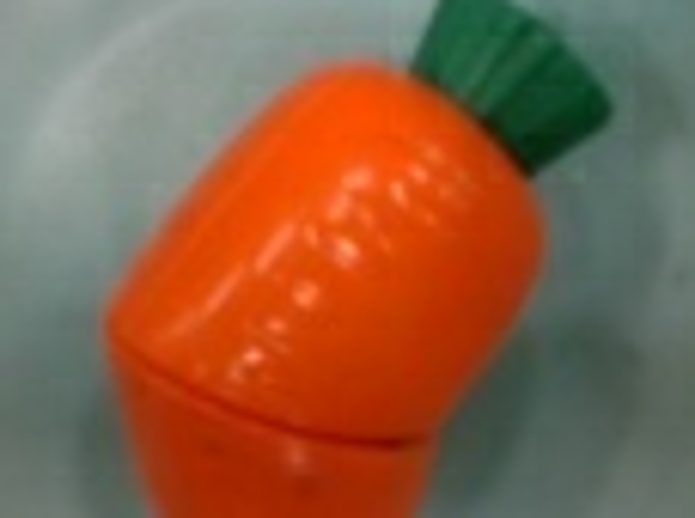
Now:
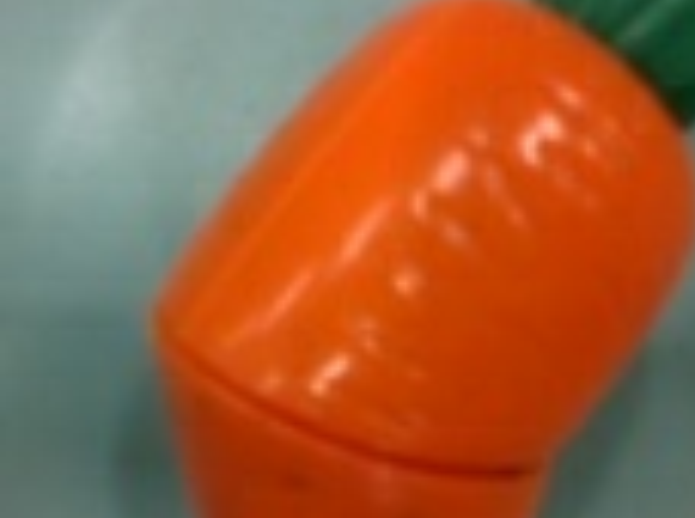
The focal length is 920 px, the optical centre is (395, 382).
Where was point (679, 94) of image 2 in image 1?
[525, 143]
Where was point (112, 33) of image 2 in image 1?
[79, 89]
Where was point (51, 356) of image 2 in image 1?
[26, 360]
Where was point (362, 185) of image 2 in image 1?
[265, 216]
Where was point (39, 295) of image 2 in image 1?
[16, 308]
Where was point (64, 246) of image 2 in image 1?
[37, 267]
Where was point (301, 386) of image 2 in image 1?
[221, 375]
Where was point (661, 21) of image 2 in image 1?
[506, 87]
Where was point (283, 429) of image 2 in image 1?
[205, 407]
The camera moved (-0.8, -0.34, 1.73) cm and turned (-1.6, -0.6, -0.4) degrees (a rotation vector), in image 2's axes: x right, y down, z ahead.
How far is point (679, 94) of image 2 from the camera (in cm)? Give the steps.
Match in image 1: (525, 143)
Lens distortion: small
Corrected for the turn = (525, 143) rotated by (1.6, 0.6, 0.4) degrees = (538, 116)
Shift in x = 538 − 679 = -141 px
Pixels from centre = 538 − 395 = 143 px
Depth = (focal length × move right − pixels from centre × move ahead) / shift = (920 × (-0.8) − 143 × 1.73) / (-141) = (-736 − 247.39) / (-141) = -983.39 / (-141) = 7.0 cm
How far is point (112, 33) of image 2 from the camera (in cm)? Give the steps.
Match in image 1: (79, 89)
Lens distortion: small
Corrected for the turn = (79, 89) rotated by (1.6, 0.6, 0.4) degrees = (89, 59)
Shift in y = 59 − 33 = 26 px
Pixels from centre = 59 − 382 = -323 px
Depth = (focal length × move down − pixels from centre × move ahead) / shift = (920 × (-0.34) − (-323) × 1.73) / 26 = (-312.8 − (-558.79)) / 26 = 245.99 / 26 = 9.5 cm
